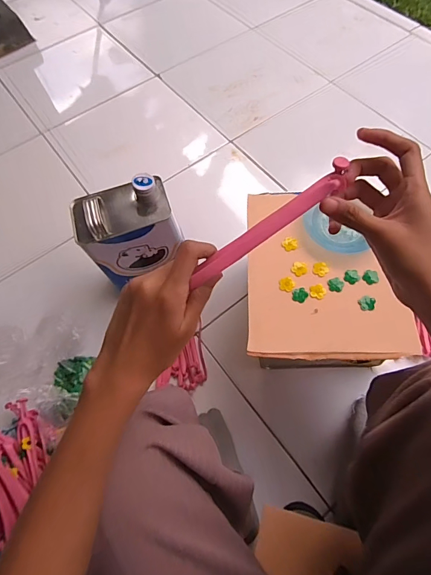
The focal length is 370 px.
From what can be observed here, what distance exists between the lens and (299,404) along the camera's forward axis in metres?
0.738

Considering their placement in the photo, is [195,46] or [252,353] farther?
[195,46]

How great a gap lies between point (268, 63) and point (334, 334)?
96.9 cm

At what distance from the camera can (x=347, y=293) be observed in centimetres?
52.9

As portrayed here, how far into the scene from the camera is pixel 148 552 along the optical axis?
0.333 metres

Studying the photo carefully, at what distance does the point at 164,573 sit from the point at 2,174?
1.024 m

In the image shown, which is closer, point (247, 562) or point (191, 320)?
point (191, 320)

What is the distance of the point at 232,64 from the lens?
3.710 feet

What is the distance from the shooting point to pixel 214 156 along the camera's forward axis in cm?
99.2

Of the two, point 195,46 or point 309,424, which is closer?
point 309,424

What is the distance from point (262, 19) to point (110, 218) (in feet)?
3.748

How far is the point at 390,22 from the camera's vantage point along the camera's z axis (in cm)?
113.5

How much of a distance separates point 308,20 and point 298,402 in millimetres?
1333

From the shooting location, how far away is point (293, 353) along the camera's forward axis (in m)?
0.508

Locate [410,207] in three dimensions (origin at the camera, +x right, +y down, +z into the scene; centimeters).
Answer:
(13.9, -5.7, 24.6)

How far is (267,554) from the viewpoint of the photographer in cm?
50.9

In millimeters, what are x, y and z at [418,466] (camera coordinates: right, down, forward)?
(198, 174, 357)

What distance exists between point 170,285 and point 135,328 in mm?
44

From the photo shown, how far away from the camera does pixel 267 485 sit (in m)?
0.656

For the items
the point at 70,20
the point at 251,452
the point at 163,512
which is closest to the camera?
the point at 163,512

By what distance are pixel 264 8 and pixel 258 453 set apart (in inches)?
58.94

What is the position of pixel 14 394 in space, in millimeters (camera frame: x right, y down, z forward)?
(-355, 187, 732)

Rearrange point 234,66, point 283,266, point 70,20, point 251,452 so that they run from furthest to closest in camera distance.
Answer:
point 70,20
point 234,66
point 251,452
point 283,266
